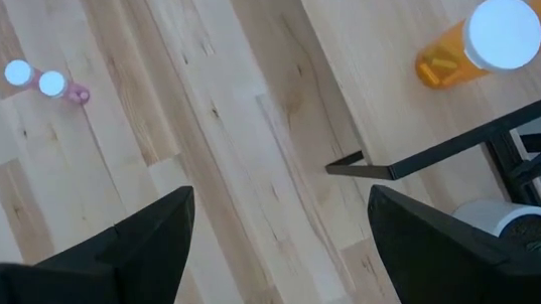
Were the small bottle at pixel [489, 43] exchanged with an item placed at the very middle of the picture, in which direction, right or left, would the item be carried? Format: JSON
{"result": "right"}

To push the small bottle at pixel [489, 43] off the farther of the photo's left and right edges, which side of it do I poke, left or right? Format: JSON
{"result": "right"}

